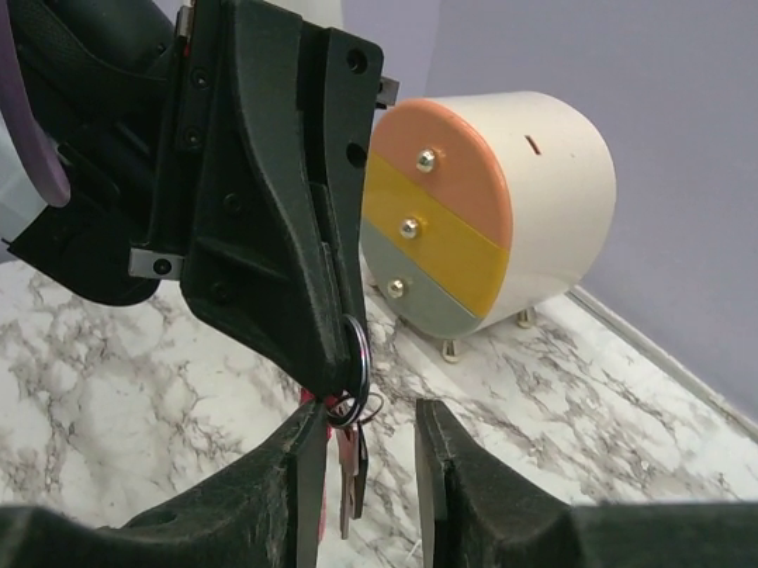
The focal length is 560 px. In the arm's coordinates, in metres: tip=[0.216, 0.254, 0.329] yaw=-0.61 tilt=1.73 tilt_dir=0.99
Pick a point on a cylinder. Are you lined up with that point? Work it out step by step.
Cylinder: at (488, 203)
Spot straight below the gripper: (371, 407)
Error right in the picture ≈ 0.111 m
Error up in the picture ≈ 0.342 m
Picture right, in the arm's axes = (cos(yaw), sin(yaw)) = (cos(-0.61), sin(-0.61)) = (0.820, -0.573)
Picture up, in the arm's axes = (-sin(yaw), cos(yaw)) = (0.573, 0.820)
Move = error right * picture right + error up * picture up = 0.111 * (0.820, -0.573) + 0.342 * (0.573, 0.820) = (0.287, 0.217) m
Target = tip + move = (0.216, 0.254) + (0.287, 0.217) = (0.503, 0.471) m
Length of the move = sqrt(0.287^2 + 0.217^2) = 0.360 m
Lined up (within 0.02 m)? 0.360 >= 0.02, so no
